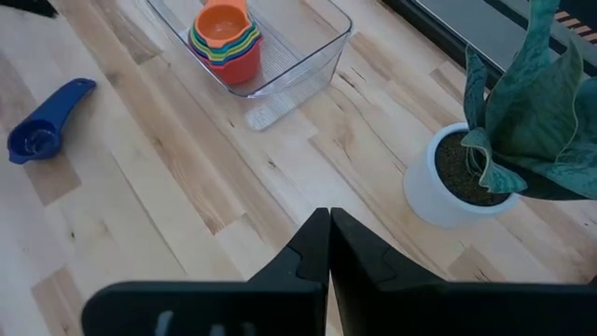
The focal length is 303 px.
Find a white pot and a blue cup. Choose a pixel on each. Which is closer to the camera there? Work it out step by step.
White pot: at (446, 192), depth: about 28.2 cm
Blue cup: at (42, 124), depth: about 36.0 cm
Compare the depths: 28.2 < 36.0
Closer: white pot
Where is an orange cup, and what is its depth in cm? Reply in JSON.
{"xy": [222, 23], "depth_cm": 35.7}
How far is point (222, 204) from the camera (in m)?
0.35
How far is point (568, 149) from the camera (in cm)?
21.2
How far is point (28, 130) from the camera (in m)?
0.36
